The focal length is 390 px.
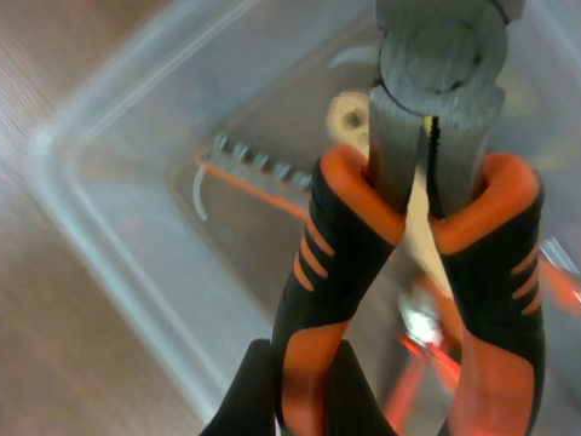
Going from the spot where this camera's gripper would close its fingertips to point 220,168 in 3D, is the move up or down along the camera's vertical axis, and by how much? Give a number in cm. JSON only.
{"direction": "up", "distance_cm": 6.4}

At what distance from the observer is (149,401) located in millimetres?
241

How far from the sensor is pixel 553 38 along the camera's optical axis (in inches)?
8.98

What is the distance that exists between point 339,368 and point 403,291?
170 mm

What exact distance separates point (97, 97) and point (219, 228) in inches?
4.25

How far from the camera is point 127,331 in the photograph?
0.240 m

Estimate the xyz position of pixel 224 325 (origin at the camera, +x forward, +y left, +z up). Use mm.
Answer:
(238, 40, -65)

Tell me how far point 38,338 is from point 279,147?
0.619 ft

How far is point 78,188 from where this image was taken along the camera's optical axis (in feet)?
0.782

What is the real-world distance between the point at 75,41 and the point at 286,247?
17.7 cm

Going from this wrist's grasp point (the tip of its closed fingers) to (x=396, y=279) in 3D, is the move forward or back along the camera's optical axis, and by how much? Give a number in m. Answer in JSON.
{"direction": "forward", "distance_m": 0.140}

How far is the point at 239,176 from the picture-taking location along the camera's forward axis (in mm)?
236

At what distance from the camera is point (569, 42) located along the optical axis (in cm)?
22.8

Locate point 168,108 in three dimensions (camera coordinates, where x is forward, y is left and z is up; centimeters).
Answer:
(23.6, 7.3, 6.6)

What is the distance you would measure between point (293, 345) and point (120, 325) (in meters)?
0.198

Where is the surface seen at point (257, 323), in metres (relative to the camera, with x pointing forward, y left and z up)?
(0.238, 0.020, -0.064)

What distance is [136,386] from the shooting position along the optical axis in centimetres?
24.1

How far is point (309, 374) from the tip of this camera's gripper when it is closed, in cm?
1.8

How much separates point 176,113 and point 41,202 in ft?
0.324

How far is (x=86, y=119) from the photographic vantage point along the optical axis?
0.237 m

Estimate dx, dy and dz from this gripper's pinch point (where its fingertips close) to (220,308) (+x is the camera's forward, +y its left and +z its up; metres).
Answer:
(0.143, 0.043, -0.020)

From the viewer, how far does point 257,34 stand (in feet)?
0.763
